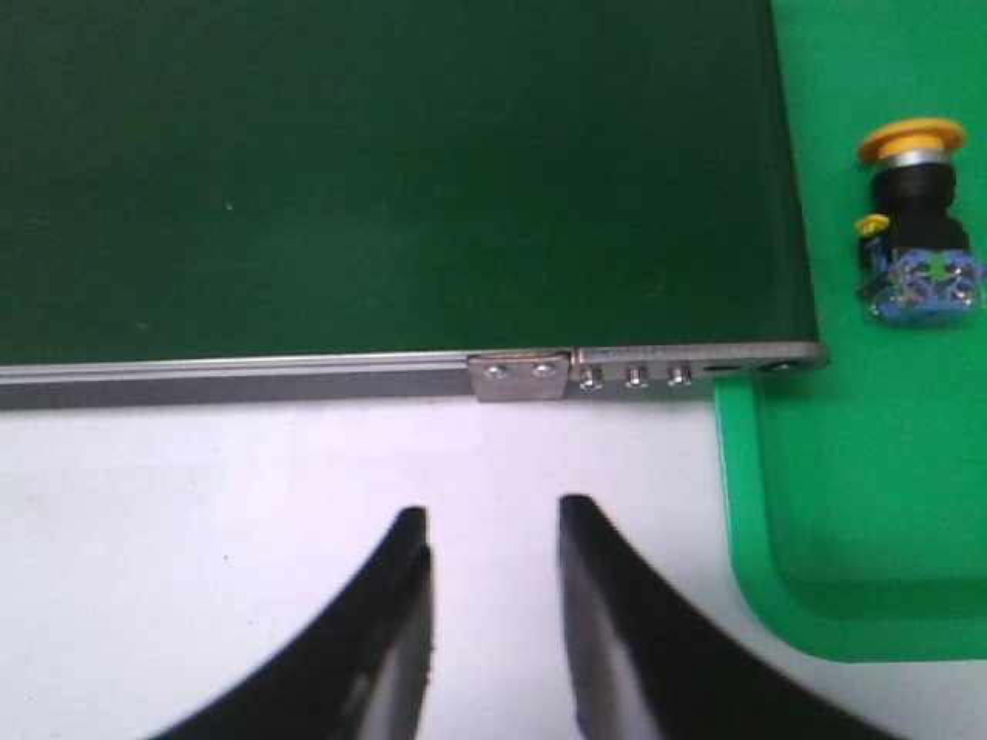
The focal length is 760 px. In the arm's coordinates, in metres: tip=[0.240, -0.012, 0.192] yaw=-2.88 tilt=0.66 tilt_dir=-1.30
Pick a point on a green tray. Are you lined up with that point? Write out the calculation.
Green tray: pixel (855, 461)
Where the gripper would land if lowered straight down: (513, 578)
Gap right in the image ≈ 0.133 m
Gap up in the image ≈ 0.041 m
Image right, in the arm's axes = (cos(yaw), sin(yaw)) = (cos(-2.88), sin(-2.88)) = (-0.966, -0.259)
Image up, in the arm's axes = (-sin(yaw), cos(yaw)) = (0.259, -0.966)
Move = gap right × image right + gap up × image up = 0.133 × (-0.966, -0.259) + 0.041 × (0.259, -0.966) = (-0.118, -0.074) m
New position = tip + move = (0.240, -0.012) + (-0.118, -0.074) = (0.122, -0.086) m
Distance to move = √((-0.118)² + (-0.074)²) = 0.139 m
Lined up (within 0.02 m)? 0.139 ≥ 0.02, so no
